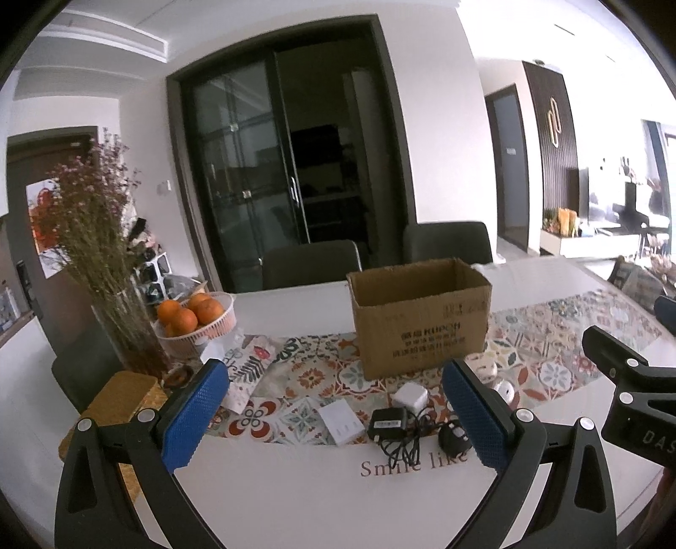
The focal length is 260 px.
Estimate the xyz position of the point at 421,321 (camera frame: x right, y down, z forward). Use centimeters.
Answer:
(13.5, 5.3, 39.0)

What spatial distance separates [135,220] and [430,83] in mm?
2398

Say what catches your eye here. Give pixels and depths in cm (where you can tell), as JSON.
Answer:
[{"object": "flat white box", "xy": [341, 423], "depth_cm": 35.1}, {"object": "white charger cube", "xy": [410, 396], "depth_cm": 36.0}, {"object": "woven yellow box", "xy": [122, 399]}, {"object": "white table", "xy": [338, 498], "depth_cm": 25.0}, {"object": "open cardboard box", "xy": [420, 321], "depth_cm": 39.0}]

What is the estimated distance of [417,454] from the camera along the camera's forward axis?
10.71 inches

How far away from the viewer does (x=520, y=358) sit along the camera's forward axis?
39.5 cm

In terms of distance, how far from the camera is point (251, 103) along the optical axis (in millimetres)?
1388

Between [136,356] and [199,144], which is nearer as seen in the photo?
[136,356]

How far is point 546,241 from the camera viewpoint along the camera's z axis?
81.70 inches

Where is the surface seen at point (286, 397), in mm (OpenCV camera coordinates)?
(-89, 200, 436)

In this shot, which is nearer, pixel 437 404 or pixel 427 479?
pixel 427 479

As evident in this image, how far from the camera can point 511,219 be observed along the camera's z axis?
3140mm

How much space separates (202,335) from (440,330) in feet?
1.720

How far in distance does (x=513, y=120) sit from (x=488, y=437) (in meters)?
3.844

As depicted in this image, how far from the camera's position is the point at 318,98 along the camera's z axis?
4.887ft

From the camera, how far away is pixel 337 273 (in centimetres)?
90.0

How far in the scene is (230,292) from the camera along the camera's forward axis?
201.8 cm

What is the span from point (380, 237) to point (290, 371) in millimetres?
1530
